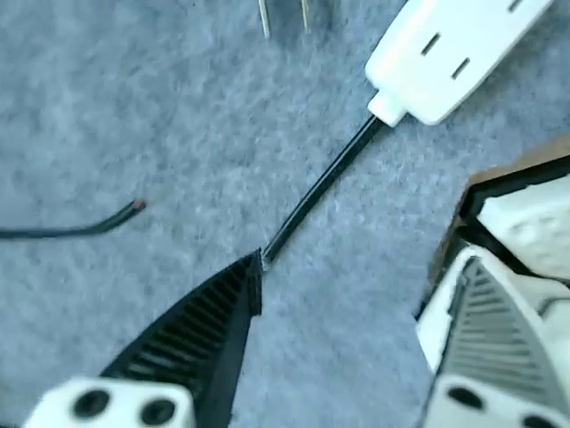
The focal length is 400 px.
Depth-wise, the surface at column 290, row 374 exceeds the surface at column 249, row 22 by 6.9 centimetres.
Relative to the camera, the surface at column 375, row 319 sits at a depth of 18.6 centimetres.
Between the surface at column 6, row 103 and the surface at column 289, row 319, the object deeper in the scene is the surface at column 289, row 319.
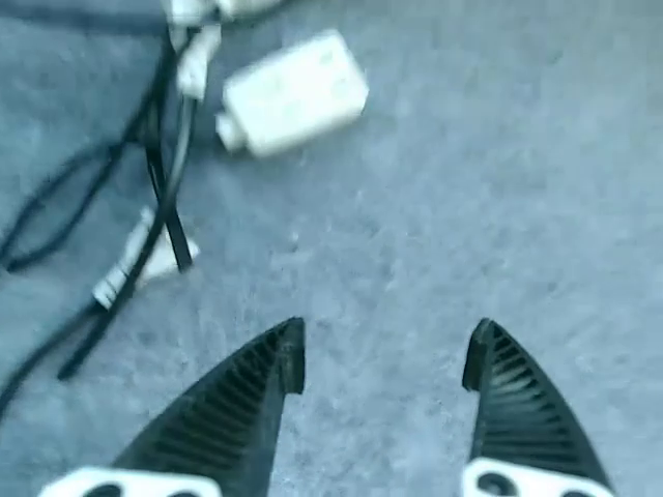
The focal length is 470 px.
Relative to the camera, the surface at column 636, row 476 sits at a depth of 21.0 centimetres.
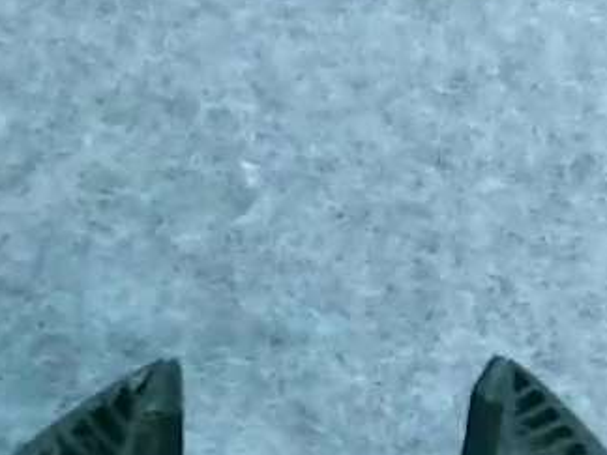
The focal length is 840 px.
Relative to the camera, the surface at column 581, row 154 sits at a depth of 17.8 centimetres.
